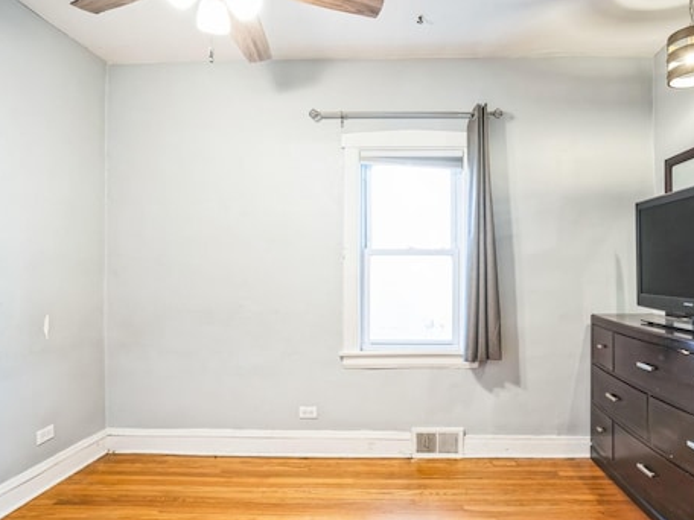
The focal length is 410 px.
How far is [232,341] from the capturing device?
294cm

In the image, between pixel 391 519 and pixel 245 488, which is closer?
pixel 391 519

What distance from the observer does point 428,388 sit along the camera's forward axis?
9.07ft

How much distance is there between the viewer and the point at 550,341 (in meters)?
2.68

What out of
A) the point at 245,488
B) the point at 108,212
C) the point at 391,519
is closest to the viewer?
the point at 391,519

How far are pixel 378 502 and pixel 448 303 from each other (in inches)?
52.9

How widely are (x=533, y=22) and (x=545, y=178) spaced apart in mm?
954

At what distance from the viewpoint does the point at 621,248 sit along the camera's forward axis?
2.64m

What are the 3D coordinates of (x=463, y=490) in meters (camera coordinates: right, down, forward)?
(0.68, 1.34, 2.29)

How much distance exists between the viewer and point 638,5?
2.18 metres

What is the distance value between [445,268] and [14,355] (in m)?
2.57

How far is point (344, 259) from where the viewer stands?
9.35 ft

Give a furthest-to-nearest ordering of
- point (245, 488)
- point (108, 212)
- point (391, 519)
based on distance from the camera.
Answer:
point (108, 212)
point (245, 488)
point (391, 519)

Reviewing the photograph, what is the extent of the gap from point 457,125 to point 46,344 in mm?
2909

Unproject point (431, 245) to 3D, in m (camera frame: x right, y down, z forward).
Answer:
(0.61, -0.10, 2.89)

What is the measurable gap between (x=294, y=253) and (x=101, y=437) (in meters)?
1.83

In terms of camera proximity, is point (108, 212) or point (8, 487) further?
point (108, 212)

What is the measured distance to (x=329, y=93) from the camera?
2.91 metres

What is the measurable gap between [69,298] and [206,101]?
1576 millimetres

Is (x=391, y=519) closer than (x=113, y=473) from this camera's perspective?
Yes

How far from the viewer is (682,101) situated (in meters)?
2.37

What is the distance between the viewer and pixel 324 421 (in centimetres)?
283

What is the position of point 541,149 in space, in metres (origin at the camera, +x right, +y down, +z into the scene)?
(1.35, -0.76, 2.75)
